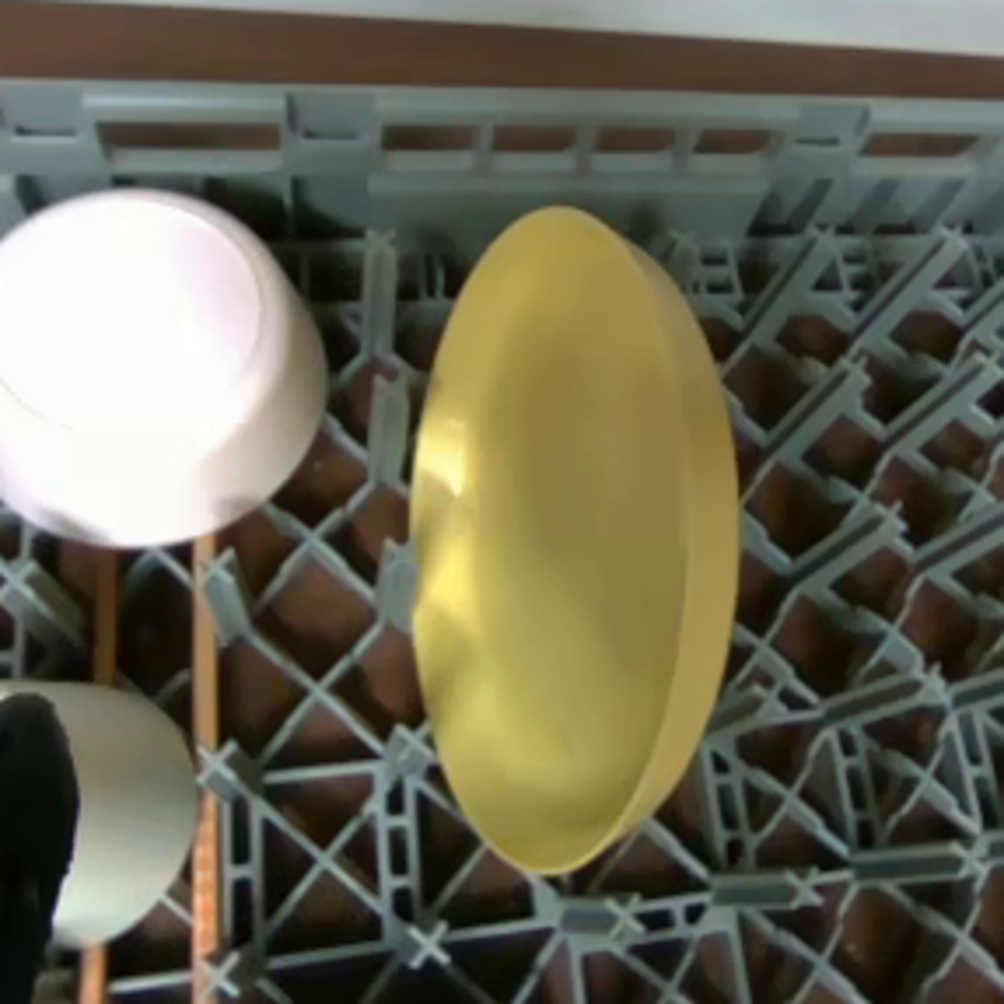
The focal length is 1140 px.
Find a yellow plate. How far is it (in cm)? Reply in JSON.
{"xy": [575, 540], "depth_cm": 34.9}
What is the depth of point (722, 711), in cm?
40.8
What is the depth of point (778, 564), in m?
0.442
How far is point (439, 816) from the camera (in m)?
0.382
